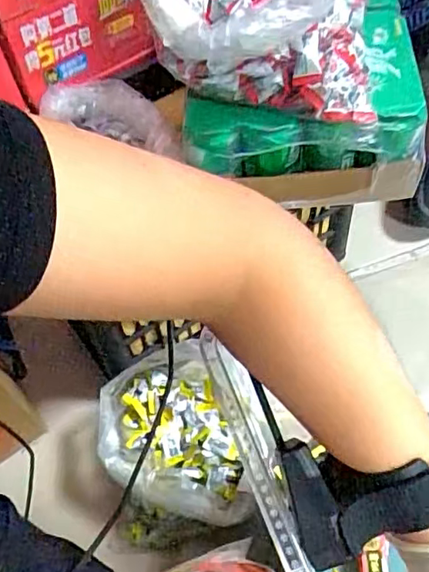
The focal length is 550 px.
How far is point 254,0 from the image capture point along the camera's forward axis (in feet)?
1.688

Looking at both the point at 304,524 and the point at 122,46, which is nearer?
the point at 304,524

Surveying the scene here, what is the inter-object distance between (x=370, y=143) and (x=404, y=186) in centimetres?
8.9

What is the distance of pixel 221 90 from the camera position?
58.0 cm

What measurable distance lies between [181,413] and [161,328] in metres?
0.133

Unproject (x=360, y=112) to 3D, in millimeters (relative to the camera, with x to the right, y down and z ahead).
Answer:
(147, -172, 562)

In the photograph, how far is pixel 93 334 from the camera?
0.759m

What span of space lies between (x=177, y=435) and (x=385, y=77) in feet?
1.569

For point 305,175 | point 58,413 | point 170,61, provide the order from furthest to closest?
point 58,413
point 305,175
point 170,61

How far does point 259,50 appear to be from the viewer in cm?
53.0

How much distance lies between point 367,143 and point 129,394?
0.433m

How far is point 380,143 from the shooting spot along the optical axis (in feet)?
1.913

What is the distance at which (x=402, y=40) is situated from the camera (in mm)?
639

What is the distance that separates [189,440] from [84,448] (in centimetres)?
21.7

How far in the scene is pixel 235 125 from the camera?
1.995ft

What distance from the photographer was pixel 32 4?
72.5cm

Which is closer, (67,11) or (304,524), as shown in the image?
(304,524)

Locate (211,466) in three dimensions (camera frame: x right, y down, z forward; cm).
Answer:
(-0.4, 22.5, 66.6)

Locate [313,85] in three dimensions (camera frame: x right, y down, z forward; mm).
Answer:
(97, -196, 555)

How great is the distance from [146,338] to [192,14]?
0.416 m

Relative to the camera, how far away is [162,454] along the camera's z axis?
0.672 metres

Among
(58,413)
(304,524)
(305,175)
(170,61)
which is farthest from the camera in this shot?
(58,413)
